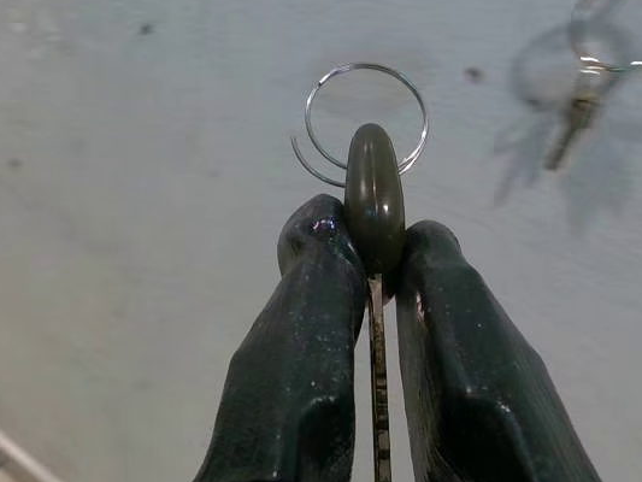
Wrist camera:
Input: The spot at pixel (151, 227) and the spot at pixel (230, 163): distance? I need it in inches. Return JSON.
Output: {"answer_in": 4.7}
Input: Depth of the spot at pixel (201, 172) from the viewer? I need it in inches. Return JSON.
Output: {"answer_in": 14.8}
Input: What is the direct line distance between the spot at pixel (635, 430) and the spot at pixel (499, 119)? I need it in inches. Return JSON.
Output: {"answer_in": 7.7}
